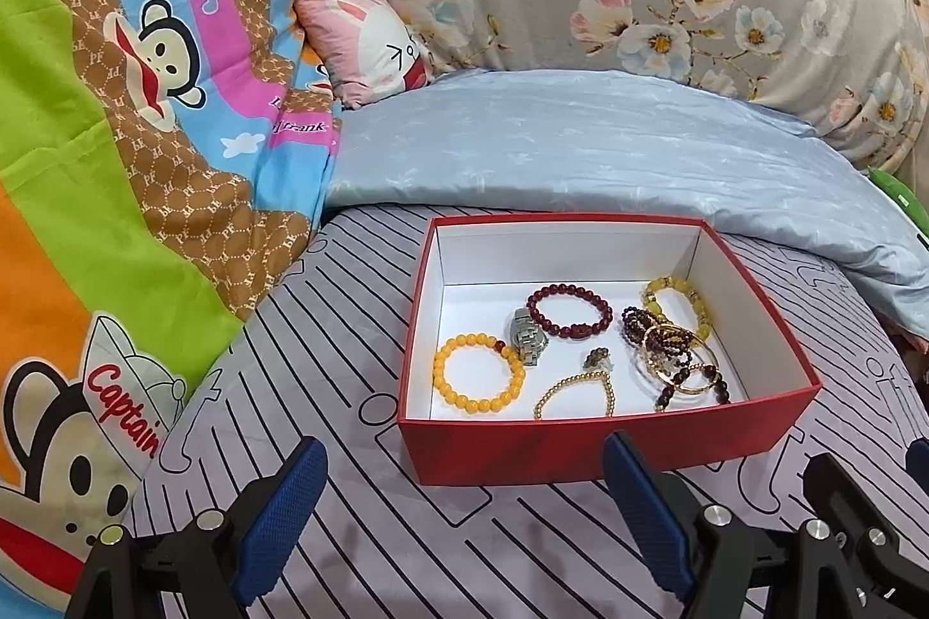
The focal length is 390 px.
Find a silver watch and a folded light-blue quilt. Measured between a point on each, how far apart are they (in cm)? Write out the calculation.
Silver watch: pixel (528, 335), depth ≈ 26.4 cm
Folded light-blue quilt: pixel (589, 155), depth ≈ 46.9 cm
Gap in the image plane ≈ 26.5 cm
Depth gap = 46.9 − 26.4 = 20.5 cm
Straight-line distance = √(gap in the image plane² + depth gap²) = √(26.5² + 20.5²) = 33.5 cm
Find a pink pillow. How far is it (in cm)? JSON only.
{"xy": [365, 45], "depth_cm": 73.0}
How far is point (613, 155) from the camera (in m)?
0.47
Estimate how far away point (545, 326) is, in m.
0.28
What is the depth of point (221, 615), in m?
0.04
